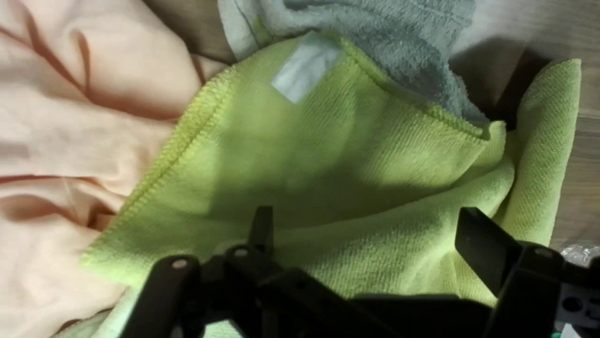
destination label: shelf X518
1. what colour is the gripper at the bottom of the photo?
the gripper is black.
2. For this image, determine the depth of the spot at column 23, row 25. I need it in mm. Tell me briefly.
The depth of the spot at column 23, row 25 is 152mm.
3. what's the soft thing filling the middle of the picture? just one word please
cloth
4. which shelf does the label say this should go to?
it should go to shelf X518.
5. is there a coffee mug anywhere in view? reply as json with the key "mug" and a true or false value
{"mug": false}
